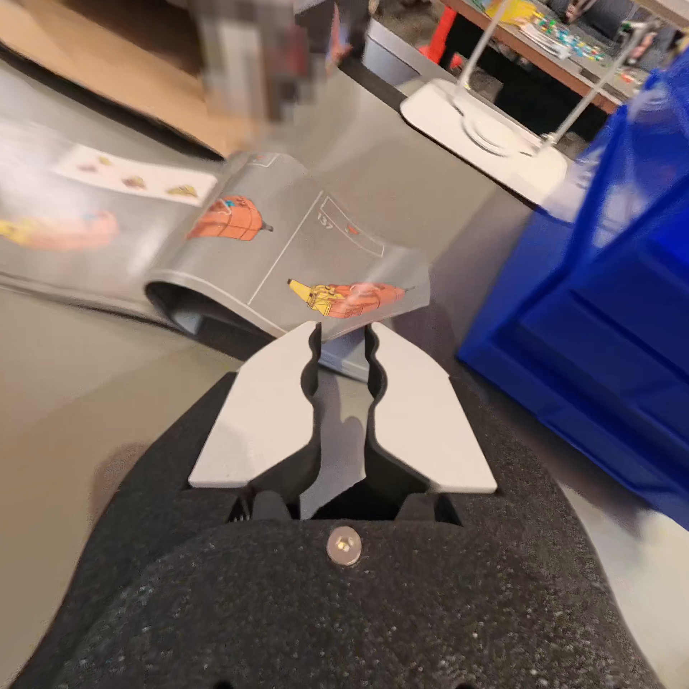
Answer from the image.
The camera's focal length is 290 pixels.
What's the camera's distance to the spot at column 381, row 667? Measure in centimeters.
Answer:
3.8
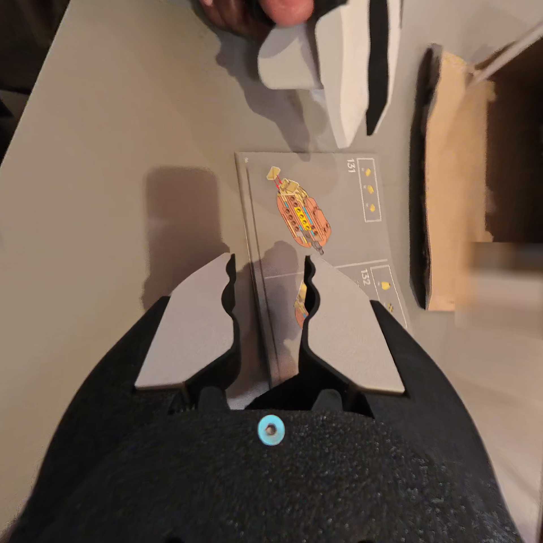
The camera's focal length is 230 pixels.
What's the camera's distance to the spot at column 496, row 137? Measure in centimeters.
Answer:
24.9
